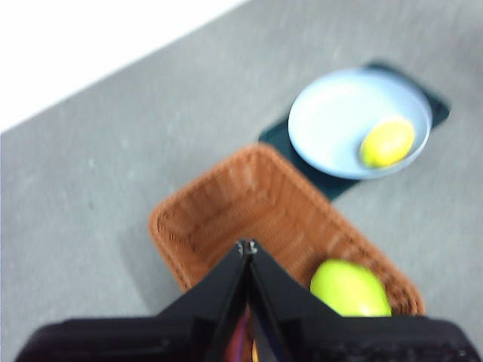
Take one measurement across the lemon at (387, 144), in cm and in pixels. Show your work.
Physical size ≈ 5.7 cm
Edge pixels: (375, 125), (398, 161)
Apparent size = √((398 − 375)² + (161 − 125)²) = 43 px
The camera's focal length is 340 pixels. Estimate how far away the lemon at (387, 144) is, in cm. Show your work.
Depth = focal length × physical size ÷ apparent size = 340 × 5.7 ÷ 43 = 45.1 cm
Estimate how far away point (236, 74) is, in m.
0.67
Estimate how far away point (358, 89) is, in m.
0.58
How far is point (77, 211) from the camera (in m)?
0.55
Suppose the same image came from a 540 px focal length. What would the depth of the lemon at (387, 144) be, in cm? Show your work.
Depth = focal length × physical size ÷ apparent size = 540 × 5.7 ÷ 43 = 71.6 cm
